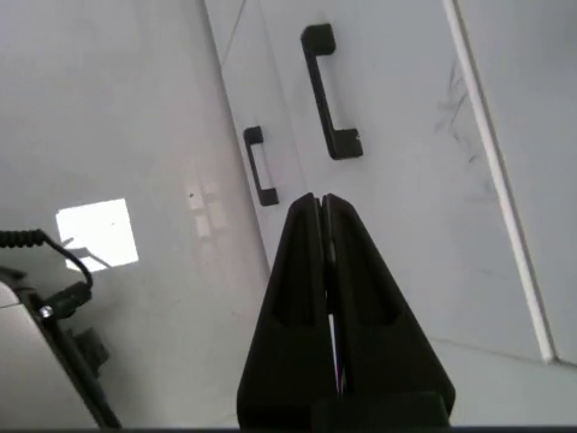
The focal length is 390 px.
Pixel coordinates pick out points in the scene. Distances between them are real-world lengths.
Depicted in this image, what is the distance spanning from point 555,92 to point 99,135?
2.033 feet

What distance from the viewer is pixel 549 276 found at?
0.166 metres

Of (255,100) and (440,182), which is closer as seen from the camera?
(440,182)

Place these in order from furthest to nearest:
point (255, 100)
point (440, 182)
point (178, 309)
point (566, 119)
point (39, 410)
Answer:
1. point (178, 309)
2. point (255, 100)
3. point (39, 410)
4. point (440, 182)
5. point (566, 119)

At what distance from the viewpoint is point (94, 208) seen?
60.6 cm

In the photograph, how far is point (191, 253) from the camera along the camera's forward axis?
626 mm

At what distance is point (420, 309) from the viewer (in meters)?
0.258

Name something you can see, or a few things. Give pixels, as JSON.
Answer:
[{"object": "black handle", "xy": [321, 94]}]

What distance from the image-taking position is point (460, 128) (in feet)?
0.635

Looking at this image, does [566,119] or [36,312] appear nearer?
[566,119]

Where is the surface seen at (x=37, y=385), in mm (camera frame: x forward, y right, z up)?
(384, -247, -167)

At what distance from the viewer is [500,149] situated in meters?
0.175

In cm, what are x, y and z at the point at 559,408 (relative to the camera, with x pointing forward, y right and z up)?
(17.4, 12.3, -8.7)

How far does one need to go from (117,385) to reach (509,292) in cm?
58.9

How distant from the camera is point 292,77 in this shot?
14.46 inches

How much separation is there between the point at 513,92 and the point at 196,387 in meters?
0.608

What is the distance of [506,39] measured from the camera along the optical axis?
161 millimetres

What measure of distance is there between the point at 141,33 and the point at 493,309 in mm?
663
